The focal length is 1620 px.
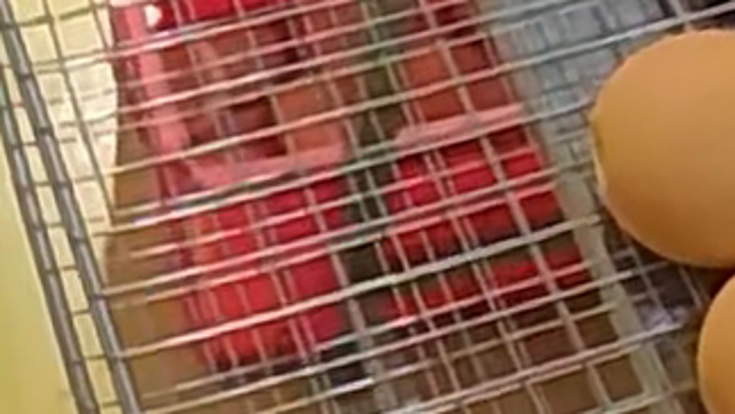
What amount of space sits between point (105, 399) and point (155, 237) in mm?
72

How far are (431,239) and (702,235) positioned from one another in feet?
0.350

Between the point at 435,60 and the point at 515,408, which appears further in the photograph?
the point at 435,60

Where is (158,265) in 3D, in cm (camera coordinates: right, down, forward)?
(-8.2, 2.3, 63.0)

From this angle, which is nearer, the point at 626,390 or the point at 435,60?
the point at 626,390

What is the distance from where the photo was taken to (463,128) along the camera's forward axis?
678 mm

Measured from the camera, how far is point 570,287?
638mm

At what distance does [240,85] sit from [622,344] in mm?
189

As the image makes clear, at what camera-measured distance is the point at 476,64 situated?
2.274 feet

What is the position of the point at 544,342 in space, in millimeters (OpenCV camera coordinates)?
(68, 52, 624)

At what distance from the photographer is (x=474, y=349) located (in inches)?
24.44

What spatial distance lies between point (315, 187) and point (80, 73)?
0.360ft

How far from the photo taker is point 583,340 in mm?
627

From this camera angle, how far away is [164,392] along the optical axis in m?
0.602

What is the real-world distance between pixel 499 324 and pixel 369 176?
0.083 meters

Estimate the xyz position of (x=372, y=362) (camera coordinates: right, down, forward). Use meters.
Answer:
(0.002, 0.059, 0.617)

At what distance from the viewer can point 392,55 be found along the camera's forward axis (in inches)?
27.06

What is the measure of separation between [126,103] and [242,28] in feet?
0.195

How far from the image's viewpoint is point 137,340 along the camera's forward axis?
612mm

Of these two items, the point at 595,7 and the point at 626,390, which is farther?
the point at 595,7

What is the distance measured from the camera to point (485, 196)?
65.8 cm
